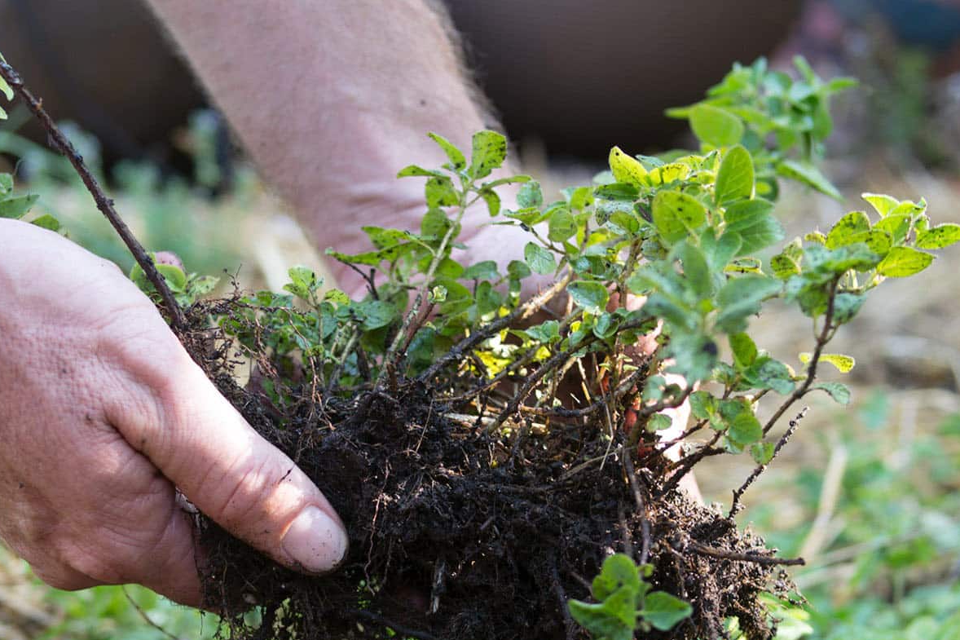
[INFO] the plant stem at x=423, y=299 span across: 0.4 centimeters.
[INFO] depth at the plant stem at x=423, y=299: 44.4 centimeters.
